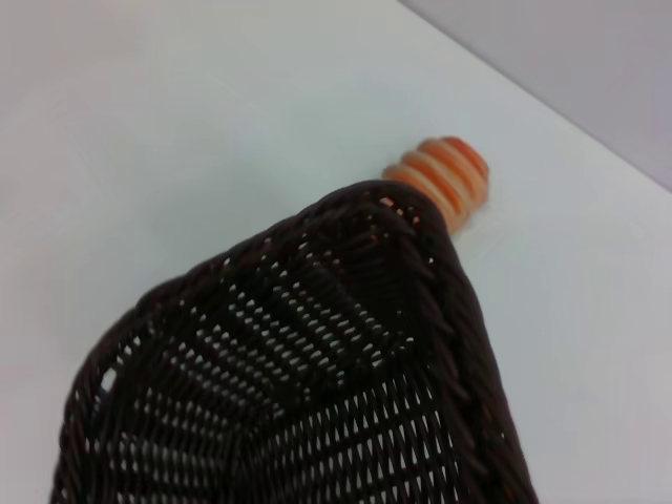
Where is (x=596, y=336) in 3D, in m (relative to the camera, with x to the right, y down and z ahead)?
(0.168, 0.055, 0.423)

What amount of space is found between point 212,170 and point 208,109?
0.066 metres

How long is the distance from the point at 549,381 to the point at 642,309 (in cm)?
9.2

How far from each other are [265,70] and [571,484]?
39.5 cm

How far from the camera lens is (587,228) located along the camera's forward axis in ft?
1.558

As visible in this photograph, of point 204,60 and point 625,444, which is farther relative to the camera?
point 204,60

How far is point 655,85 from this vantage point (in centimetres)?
45.2

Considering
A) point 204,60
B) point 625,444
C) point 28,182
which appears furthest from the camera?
point 204,60

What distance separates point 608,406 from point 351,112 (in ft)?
0.961

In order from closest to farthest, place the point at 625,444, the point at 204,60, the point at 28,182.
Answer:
1. the point at 625,444
2. the point at 28,182
3. the point at 204,60

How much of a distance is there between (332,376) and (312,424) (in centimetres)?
3.0

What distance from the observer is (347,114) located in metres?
0.523

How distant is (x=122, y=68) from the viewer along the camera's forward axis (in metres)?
0.532

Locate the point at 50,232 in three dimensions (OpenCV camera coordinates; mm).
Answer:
(-198, -14, 435)

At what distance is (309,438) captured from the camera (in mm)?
367

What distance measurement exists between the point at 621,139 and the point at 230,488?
0.383 m

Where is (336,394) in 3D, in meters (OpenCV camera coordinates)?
(-0.004, 0.084, 0.377)

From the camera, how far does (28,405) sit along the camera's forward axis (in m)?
0.368

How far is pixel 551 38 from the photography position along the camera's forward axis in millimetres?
497

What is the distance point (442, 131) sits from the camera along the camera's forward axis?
52.0 cm

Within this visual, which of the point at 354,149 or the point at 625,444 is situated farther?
the point at 354,149

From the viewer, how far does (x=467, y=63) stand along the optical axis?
1.880 ft

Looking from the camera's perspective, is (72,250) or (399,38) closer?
(72,250)
